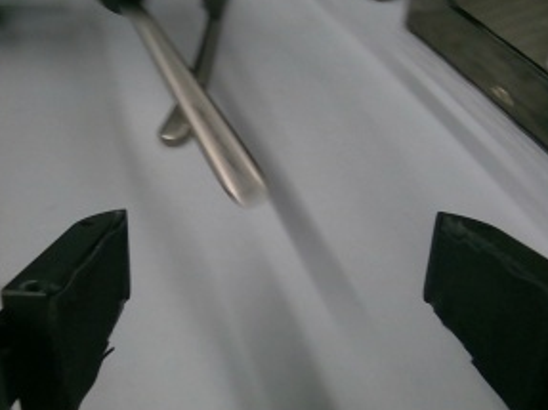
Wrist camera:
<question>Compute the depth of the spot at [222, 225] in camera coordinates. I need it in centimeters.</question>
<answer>About 19.4 centimeters.</answer>
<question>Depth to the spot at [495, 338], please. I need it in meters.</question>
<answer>About 0.081 meters.</answer>
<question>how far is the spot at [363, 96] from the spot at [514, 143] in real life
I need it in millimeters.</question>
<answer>About 77 millimeters.</answer>
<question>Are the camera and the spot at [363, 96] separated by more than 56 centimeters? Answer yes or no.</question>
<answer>No.</answer>
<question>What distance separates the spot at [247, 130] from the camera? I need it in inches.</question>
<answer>About 8.9 inches.</answer>
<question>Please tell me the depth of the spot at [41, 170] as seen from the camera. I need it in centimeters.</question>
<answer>About 22.1 centimeters.</answer>
